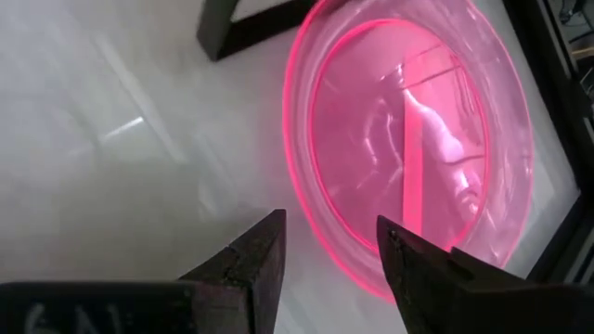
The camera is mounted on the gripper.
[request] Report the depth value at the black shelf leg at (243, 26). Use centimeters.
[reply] 11.4 cm
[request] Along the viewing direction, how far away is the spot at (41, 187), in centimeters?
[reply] 8.3 cm
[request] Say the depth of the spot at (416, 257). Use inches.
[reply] 2.9 in
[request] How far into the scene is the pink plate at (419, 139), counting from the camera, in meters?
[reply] 0.149 m
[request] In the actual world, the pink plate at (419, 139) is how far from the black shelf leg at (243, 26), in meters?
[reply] 0.096 m
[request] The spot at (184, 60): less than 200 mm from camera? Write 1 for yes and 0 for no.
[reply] 1
